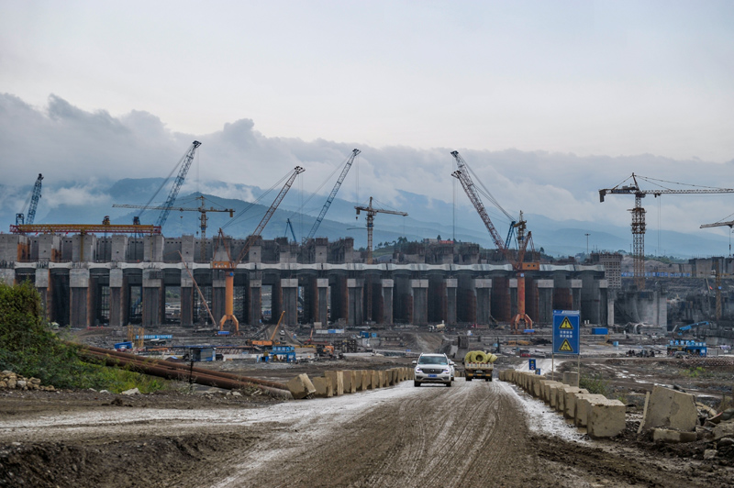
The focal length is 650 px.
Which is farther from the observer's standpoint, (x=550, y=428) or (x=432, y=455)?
(x=550, y=428)

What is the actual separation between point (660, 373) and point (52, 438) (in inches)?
2530

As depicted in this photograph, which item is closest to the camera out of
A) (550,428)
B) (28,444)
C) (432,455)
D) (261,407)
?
(28,444)

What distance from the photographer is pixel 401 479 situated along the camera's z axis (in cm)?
1010

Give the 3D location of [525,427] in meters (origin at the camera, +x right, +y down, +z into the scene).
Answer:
(3.82, 4.42, 15.66)

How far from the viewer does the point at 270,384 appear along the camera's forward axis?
25.0 m

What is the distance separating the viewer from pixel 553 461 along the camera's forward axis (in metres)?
11.5

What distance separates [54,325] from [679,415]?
22.3 meters

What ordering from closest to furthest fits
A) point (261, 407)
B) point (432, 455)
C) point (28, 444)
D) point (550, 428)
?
1. point (28, 444)
2. point (432, 455)
3. point (550, 428)
4. point (261, 407)

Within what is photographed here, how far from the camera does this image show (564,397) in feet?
57.9

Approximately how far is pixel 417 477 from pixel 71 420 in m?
7.94

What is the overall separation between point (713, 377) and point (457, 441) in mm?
54112

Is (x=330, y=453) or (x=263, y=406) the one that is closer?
(x=330, y=453)

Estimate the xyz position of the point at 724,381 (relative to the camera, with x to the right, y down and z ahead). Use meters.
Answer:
(29.19, 11.20, 53.03)

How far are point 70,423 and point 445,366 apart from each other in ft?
70.2

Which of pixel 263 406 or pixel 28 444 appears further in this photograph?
pixel 263 406

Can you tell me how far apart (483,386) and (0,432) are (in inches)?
938

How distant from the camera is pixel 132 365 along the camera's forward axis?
2520cm

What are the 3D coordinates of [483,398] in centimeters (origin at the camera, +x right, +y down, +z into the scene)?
(416, 550, 2309)

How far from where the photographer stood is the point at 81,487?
9.38 metres

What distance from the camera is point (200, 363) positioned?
73.2 metres

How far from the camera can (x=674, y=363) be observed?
75.3 metres

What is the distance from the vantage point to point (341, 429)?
14727mm
